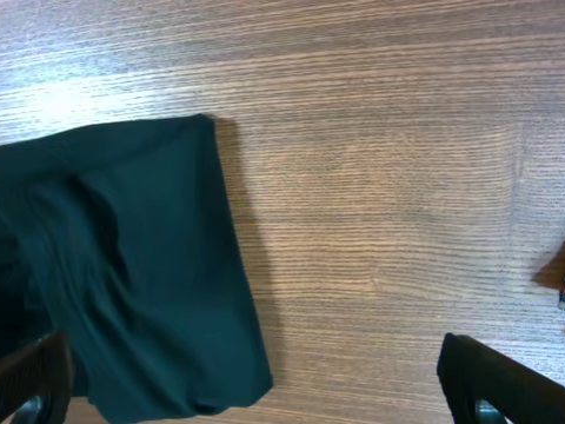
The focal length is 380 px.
What's the 3D distance the surface at (217, 88) to the surface at (102, 181)? Approximately 3.9 inches
Between the surface at (71, 54) and the surface at (449, 50), how far is it? Approximately 9.1 inches
How far away does the surface at (449, 50) sit from the point where this was shot? Approximately 8.2 inches
